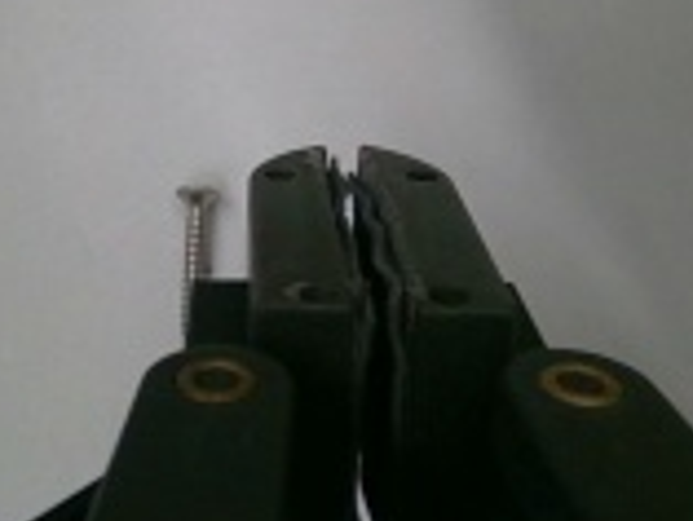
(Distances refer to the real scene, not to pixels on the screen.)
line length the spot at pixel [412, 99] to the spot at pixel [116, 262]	52 mm
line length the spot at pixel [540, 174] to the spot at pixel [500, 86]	15 mm
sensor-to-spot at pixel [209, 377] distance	72 mm
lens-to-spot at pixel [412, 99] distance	150 mm
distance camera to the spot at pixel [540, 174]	147 mm
